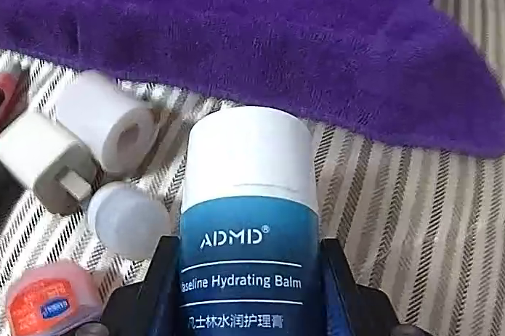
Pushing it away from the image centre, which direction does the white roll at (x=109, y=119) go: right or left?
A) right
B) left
B
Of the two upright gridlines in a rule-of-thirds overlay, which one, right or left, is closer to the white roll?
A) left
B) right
A
